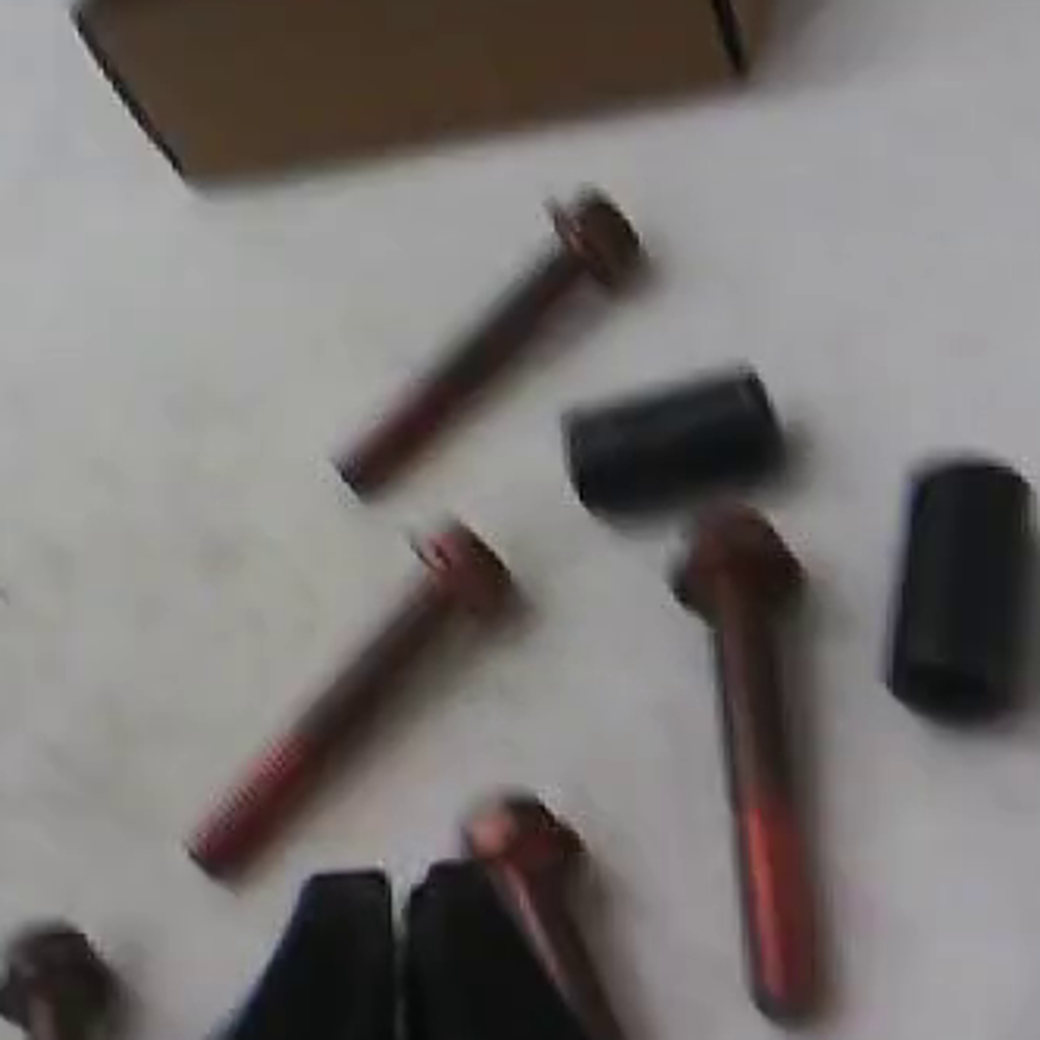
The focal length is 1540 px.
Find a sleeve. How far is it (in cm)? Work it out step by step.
Pixel: (671, 440)
Endpoints: (568, 475), (777, 421)
Span in the image = sqrt((777 - 568)^2 + (475 - 421)^2) = 216 px
Physical span ≈ 3.4 cm
Depth = focal length * physical span / span in the image = 1540 * 3.4 / 216 = 24.2 cm
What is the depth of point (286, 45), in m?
0.327
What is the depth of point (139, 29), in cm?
33.5
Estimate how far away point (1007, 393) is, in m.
0.244
